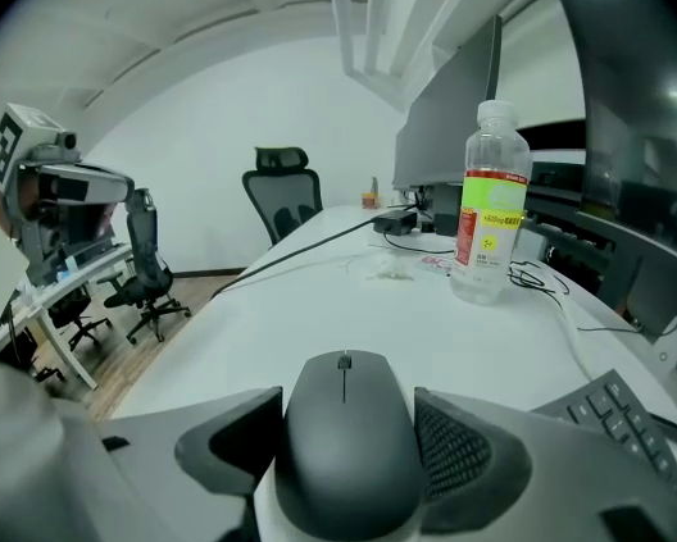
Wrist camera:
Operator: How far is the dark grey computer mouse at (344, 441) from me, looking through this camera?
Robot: The camera is 7 cm from the dark grey computer mouse at (344, 441).
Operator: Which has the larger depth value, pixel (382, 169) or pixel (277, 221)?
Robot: Looks like pixel (382, 169).
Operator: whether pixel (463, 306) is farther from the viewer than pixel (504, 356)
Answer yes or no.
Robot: Yes.
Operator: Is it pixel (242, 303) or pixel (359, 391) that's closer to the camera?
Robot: Pixel (359, 391) is closest.
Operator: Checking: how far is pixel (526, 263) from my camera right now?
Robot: Pixel (526, 263) sits about 27 cm away.
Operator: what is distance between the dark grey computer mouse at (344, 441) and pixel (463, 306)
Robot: I'd say 18 cm.
